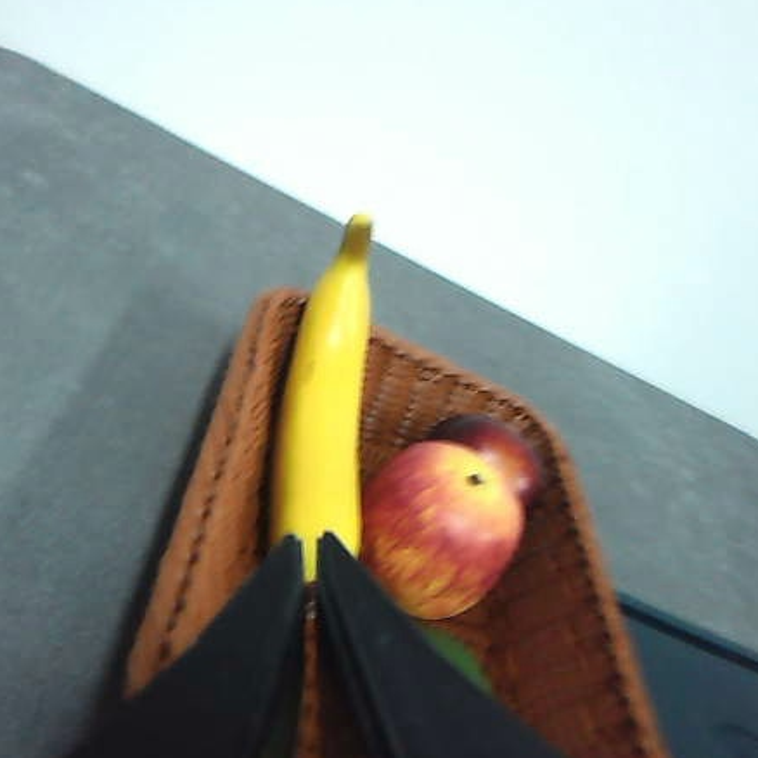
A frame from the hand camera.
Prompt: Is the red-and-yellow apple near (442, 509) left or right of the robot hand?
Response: right

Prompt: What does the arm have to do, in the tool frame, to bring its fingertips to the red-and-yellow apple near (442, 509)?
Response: right by 2.1 inches, then down by 3.8 inches, then forward by 7.0 inches

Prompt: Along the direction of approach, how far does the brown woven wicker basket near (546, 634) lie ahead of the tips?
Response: 7.1 inches

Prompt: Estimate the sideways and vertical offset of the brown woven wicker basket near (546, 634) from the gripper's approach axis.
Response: right by 4.0 inches, then down by 6.3 inches

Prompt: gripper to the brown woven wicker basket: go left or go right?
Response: right

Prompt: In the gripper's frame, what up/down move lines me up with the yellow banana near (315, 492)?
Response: down by 3.5 inches

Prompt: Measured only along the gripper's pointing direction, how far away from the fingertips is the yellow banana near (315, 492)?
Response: 7.0 inches

